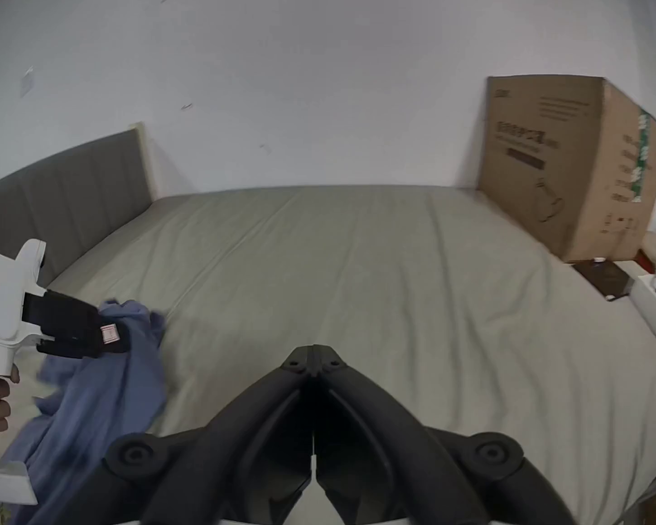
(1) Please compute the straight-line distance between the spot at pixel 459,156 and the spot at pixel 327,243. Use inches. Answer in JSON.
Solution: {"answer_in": 30.1}
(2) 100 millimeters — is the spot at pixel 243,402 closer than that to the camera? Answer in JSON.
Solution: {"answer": true}
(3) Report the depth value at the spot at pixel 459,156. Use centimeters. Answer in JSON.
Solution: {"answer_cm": 94.5}
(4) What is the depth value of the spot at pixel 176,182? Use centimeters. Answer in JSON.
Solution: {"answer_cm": 101.8}
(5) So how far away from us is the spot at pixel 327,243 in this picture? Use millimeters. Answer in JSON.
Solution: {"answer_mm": 613}
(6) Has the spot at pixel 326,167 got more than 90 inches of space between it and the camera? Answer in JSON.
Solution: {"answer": false}
